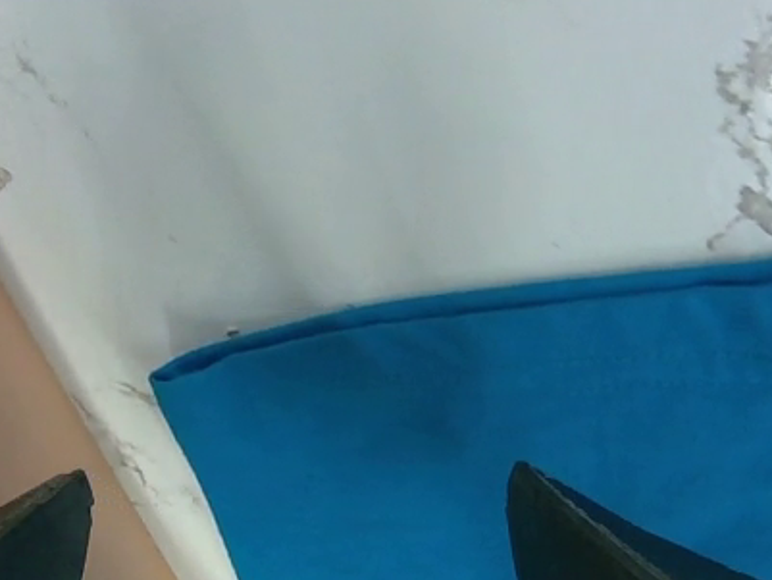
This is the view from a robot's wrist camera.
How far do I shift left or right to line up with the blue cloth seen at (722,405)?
Right 8.7 centimeters
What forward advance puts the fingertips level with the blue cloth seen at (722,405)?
1.3 centimeters
